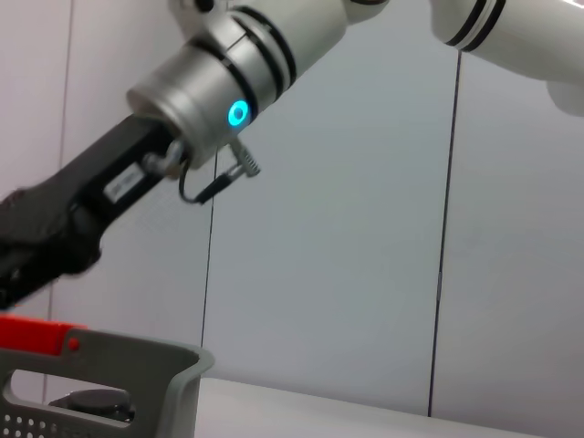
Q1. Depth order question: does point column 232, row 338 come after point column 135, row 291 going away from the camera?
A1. Yes

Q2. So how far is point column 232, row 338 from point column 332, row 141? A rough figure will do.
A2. 0.37m

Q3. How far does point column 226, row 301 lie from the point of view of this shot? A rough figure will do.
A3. 0.93m

